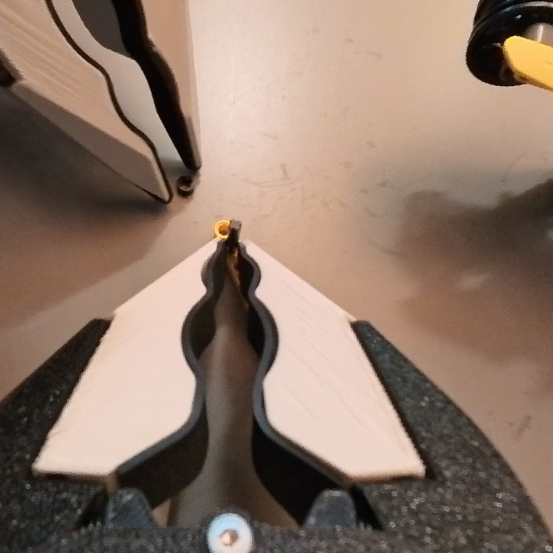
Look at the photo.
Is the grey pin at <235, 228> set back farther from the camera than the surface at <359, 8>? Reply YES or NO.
NO.
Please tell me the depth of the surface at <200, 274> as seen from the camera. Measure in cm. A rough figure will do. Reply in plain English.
From the lens, the surface at <200, 274> is about 11 cm away.
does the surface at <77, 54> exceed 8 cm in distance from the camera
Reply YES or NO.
YES.
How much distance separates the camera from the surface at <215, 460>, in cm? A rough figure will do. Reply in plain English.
The camera sees the surface at <215, 460> at a depth of 14 cm.
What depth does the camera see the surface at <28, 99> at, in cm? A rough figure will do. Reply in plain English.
From where the picture was taken, the surface at <28, 99> is about 11 cm away.
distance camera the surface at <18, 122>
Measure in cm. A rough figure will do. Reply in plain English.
The distance between the camera and the surface at <18, 122> comes out to 16 cm.
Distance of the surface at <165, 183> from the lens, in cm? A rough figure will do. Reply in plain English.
The depth of the surface at <165, 183> is 16 cm.
